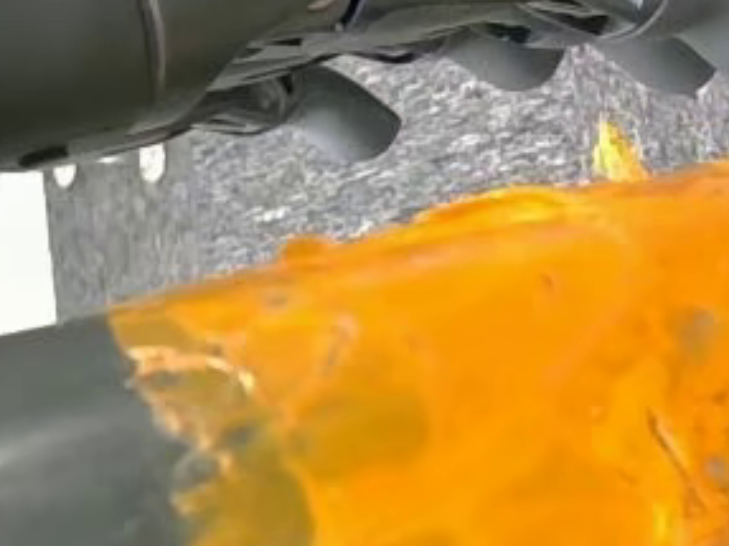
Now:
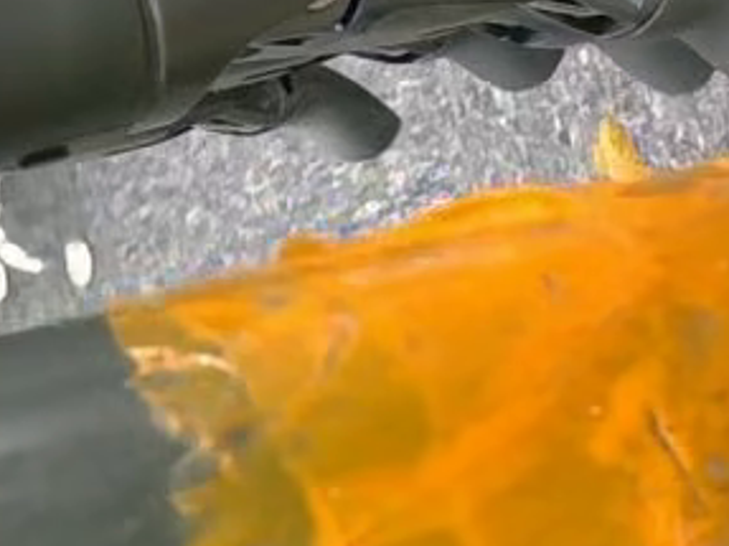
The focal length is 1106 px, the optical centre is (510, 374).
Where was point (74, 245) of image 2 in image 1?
hidden
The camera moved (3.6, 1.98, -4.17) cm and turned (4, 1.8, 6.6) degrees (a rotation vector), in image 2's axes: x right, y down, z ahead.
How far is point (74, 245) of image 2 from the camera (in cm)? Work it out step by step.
In image 1: hidden, so can't triangulate
Depth ≈ 111.9 cm
